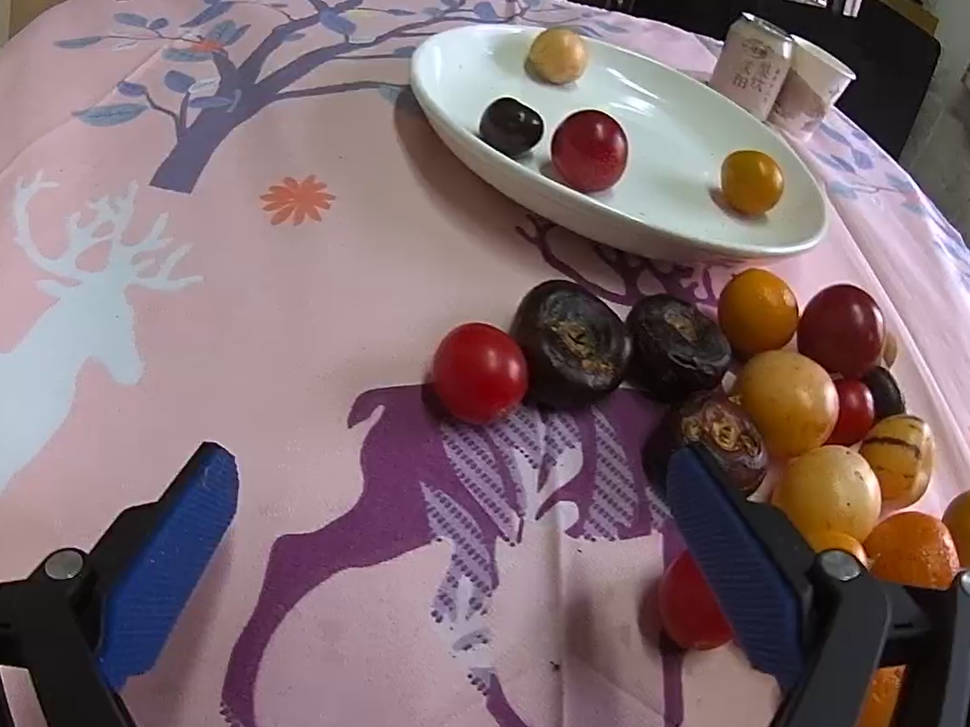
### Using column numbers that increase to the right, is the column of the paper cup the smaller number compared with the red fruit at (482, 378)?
no

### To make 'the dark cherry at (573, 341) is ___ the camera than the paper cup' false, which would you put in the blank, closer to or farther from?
farther from

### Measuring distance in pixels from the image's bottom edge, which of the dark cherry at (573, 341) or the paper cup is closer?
the dark cherry

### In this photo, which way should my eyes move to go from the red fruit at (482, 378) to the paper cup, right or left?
right

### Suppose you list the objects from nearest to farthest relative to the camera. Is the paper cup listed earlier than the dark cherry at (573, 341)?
no

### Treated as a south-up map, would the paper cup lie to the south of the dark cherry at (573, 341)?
yes

